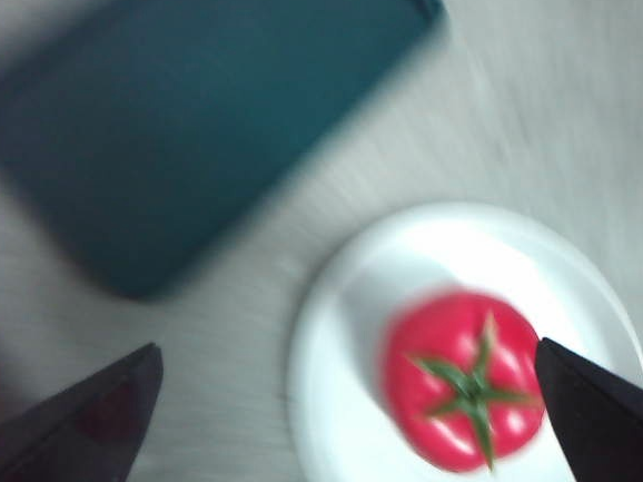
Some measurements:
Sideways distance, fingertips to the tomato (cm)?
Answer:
Something like 4.3 cm to the right.
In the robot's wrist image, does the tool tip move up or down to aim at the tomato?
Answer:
Go down.
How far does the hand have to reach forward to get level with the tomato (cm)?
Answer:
Roughly 6.6 cm ahead of the tips.
